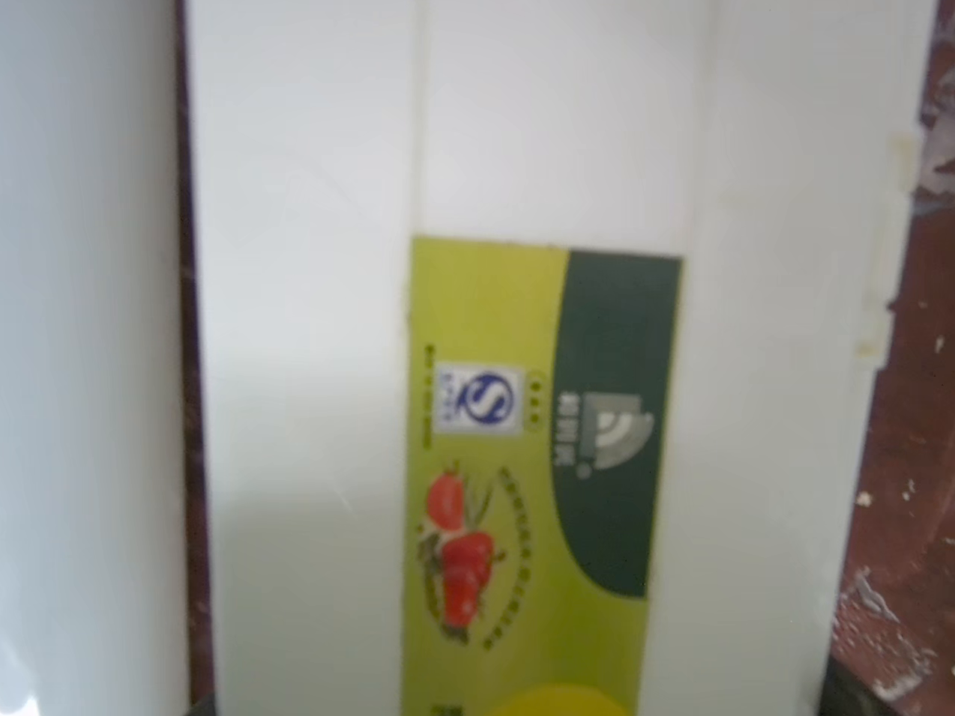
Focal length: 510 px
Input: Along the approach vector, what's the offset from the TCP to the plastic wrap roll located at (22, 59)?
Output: 79 millimetres in the pointing direction.
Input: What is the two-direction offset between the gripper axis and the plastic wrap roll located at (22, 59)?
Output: 127 millimetres left and 99 millimetres up to line up with the plastic wrap roll located at (22, 59).
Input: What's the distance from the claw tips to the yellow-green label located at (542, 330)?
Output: Approximately 67 millimetres.
